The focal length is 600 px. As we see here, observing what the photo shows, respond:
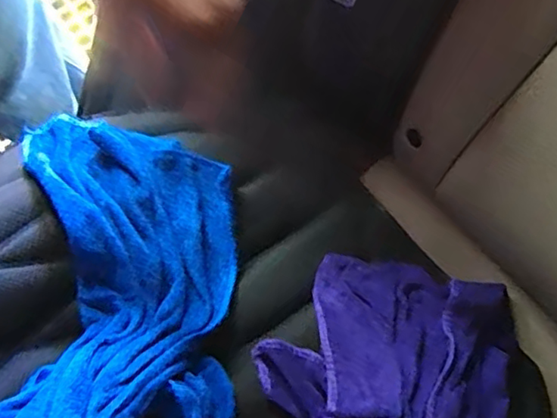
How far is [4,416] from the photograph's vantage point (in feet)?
1.200

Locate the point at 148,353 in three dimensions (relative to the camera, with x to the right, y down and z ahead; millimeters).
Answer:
(-87, 98, 409)

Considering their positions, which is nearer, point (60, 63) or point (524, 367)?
point (524, 367)

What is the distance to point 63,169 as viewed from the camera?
1.527ft

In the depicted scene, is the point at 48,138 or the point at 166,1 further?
the point at 48,138

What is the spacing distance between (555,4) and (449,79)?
0.096 meters

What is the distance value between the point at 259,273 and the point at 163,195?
100 millimetres

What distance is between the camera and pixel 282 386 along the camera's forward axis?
0.416 meters

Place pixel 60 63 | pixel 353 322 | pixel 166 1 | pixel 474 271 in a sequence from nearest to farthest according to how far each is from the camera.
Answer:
pixel 166 1, pixel 353 322, pixel 474 271, pixel 60 63

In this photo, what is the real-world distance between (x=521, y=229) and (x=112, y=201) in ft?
0.995

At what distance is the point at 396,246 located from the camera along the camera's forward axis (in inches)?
20.15

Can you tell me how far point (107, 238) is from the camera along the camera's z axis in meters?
0.445

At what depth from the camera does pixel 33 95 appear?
2.498 feet

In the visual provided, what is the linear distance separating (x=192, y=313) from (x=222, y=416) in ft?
0.273

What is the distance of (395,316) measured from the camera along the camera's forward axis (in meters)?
0.442

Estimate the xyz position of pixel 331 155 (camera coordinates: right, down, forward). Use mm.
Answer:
(48, -47, 539)

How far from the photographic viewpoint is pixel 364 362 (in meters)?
0.411

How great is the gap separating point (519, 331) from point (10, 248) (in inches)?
15.32

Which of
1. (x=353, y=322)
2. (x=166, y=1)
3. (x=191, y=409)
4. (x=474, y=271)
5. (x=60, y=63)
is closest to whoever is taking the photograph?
(x=166, y=1)

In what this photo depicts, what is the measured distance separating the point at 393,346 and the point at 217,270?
0.149 meters

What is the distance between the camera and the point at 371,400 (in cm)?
38.7

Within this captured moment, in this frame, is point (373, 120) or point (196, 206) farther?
point (373, 120)

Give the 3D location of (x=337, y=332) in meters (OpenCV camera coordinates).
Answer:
(0.044, 0.091, 0.433)
